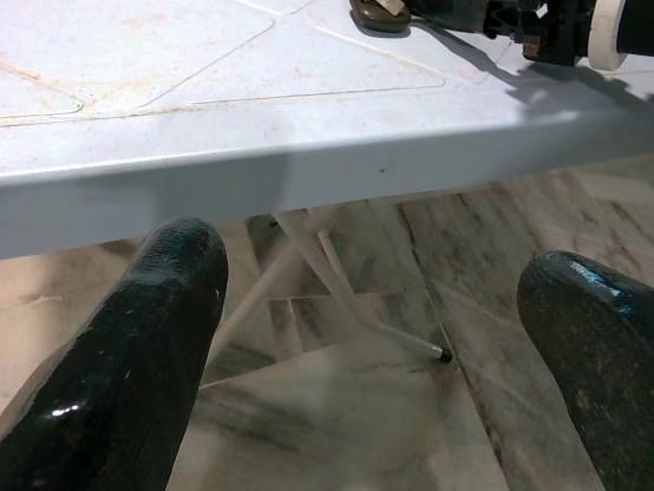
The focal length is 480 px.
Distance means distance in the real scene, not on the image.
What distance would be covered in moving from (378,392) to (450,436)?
5.87 inches

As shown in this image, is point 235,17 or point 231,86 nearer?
point 231,86

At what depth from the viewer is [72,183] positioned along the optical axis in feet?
0.551

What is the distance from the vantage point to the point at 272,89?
216 mm

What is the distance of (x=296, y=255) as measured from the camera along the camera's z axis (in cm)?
69.3

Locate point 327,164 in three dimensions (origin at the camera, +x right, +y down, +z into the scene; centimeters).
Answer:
(0.0, -3.4, 20.2)

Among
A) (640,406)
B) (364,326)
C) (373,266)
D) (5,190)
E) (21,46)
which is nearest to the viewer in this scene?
(640,406)

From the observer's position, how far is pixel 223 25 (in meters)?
0.244

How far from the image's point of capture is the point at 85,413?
0.184 feet

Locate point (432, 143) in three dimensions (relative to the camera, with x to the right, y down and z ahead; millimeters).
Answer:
(47, -45, 211)

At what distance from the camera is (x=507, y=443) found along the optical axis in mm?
875

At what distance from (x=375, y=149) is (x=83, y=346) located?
0.161 m

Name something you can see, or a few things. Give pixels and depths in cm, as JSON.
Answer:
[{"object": "keys", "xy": [375, 7], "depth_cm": 25.9}]

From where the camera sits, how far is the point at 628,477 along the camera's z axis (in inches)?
2.67

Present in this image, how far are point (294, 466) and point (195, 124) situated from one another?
764 millimetres

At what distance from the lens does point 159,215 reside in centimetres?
18.8

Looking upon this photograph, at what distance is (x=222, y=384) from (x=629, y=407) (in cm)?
86.2

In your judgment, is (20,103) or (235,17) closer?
(20,103)
